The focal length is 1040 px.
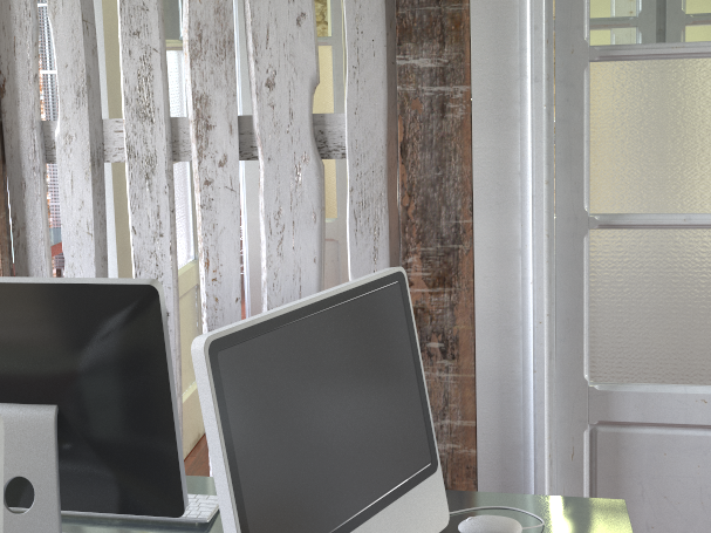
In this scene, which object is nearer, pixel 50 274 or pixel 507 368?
pixel 507 368

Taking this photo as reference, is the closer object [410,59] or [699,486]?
[410,59]

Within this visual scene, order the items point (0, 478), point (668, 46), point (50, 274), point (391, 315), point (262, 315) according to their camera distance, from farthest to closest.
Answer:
point (50, 274) > point (668, 46) > point (391, 315) > point (262, 315) > point (0, 478)

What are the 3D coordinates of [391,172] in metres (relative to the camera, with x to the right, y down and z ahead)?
(0.09, -0.24, 2.66)

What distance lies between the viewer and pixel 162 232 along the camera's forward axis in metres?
2.77

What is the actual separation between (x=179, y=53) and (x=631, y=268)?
2.08 m

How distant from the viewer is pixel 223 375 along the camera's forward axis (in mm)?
1288

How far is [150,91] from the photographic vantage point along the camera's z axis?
2694 mm

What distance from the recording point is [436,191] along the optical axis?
2601 millimetres

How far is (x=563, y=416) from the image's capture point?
8.93 ft

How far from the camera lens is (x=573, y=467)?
9.01 ft

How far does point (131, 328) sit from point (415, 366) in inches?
17.6

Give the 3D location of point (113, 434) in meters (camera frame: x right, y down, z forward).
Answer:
(-0.39, 0.27, 1.67)

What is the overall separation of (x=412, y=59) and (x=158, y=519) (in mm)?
1272

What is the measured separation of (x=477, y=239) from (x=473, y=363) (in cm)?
32

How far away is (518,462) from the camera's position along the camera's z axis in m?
2.72

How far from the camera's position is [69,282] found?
1597 mm

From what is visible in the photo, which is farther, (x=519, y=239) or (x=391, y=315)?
(x=519, y=239)

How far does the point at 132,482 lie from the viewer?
67.0 inches

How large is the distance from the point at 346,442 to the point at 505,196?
123 cm

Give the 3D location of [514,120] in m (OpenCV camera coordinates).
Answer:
(0.39, -0.36, 2.54)

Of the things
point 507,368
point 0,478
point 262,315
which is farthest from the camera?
point 507,368

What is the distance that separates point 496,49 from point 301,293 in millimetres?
804
